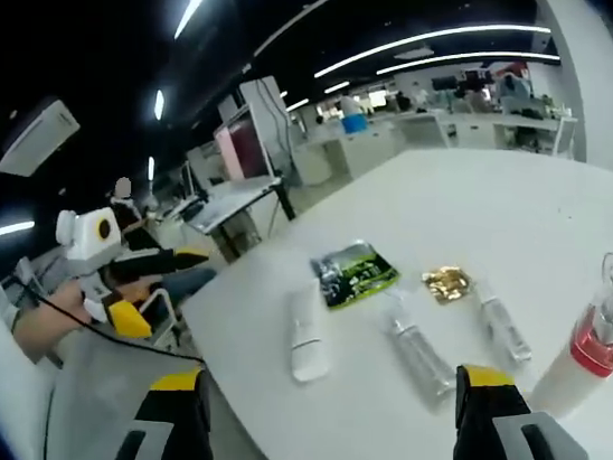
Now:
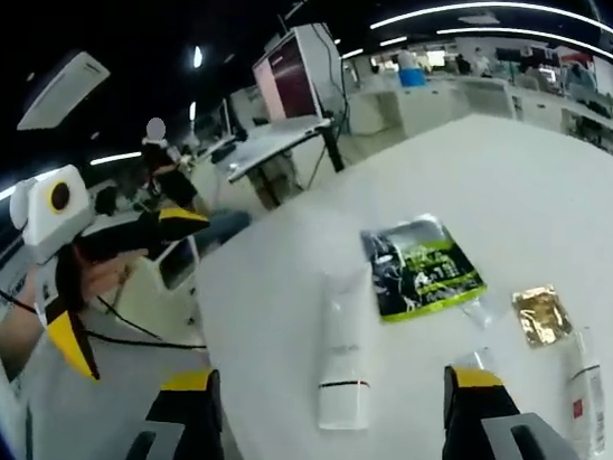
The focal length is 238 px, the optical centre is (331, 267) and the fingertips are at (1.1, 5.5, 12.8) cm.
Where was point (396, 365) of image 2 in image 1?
[342, 333]
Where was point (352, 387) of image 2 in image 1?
[314, 344]
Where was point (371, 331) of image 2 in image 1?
[323, 318]
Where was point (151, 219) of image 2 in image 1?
[168, 254]
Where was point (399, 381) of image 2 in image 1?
[346, 342]
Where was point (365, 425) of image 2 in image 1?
[325, 371]
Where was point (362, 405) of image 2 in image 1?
[321, 355]
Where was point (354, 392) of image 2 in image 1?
[315, 347]
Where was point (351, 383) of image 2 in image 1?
[313, 341]
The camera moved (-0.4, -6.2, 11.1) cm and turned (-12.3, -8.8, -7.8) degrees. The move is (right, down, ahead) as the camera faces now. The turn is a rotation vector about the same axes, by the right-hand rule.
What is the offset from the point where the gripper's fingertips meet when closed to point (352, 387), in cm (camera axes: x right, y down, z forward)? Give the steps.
In image 1: (314, 344)
Lens distortion: too large to triangulate
Depth by eye ≈ 16.5 cm
Right of the camera ≈ 1.6 cm
Down from the camera ≈ 9.2 cm
Offset = (right, down, depth) − fingertips = (1.6, 9.2, 16.5) − (1.1, 5.5, 12.8) = (0.5, 3.7, 3.7) cm
Between the fingers? no
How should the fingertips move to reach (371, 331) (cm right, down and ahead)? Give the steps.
In image 1: (323, 318)
Lens distortion: small
With the camera's turn undone = (323, 318) rotated by (12.3, 8.8, 7.8) degrees = (356, 267)
Disparity in y = 267 − 331 = -64 px
Pixels from centre = 267 − 267 = 0 px
Depth = (focal length × move down − pixels from centre × move ahead) / disparity = (238 × (-6.2) − 0 × 11.1) / (-64) = (-1475.6 − 0) / (-64) = -1475.6 / (-64) = 23.1 cm
Right of the camera ≈ 4.1 cm
Down from the camera ≈ 6.5 cm
Offset = (right, down, depth) − fingertips = (4.1, 6.5, 23.1) − (1.1, 5.5, 12.8) = (3.0, 1.0, 10.3) cm
Between the fingers? no
